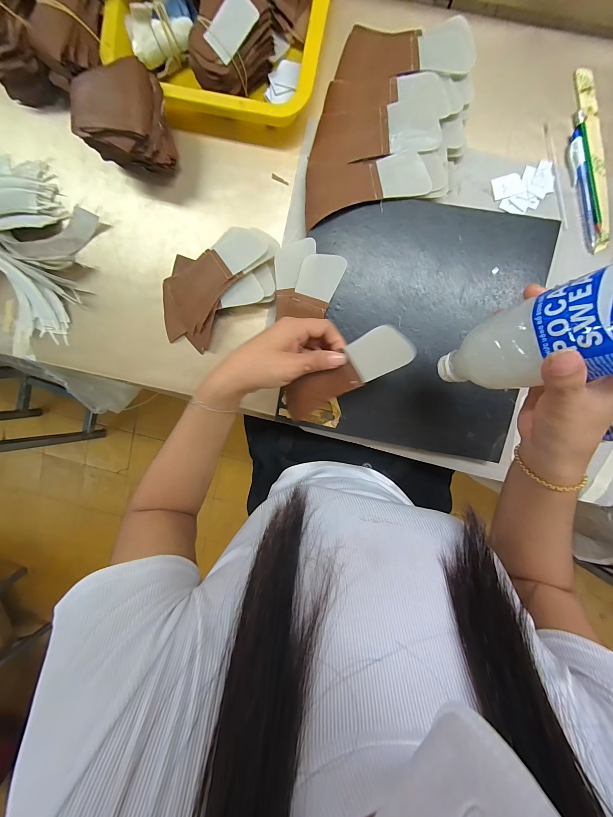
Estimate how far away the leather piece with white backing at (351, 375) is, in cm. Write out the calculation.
Opposite edges: (286, 407), (409, 339)
True size ≈ 15.2 cm
Apparent size = √((409 - 286)² + (407 - 339)²) = 141 px
Focal length ≈ 290 px
Depth = focal length × true size / apparent size = 290 × 15.2 / 141 = 31.3 cm
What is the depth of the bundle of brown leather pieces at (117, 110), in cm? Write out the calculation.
Opposite edges: (127, 57), (127, 168)
True size ≈ 13.5 cm
Apparent size = 168 - 57 = 111 px
Depth = focal length × true size / apparent size = 290 × 13.5 / 111 = 35.3 cm
